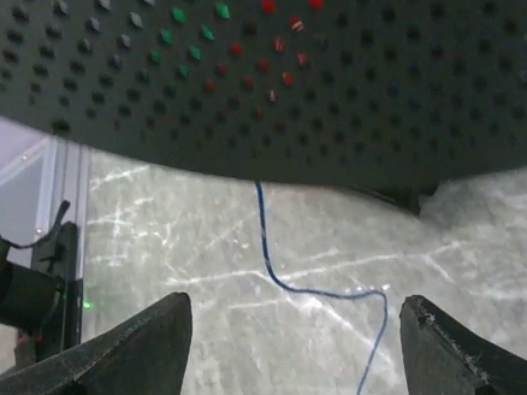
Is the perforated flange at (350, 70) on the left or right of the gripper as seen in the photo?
right
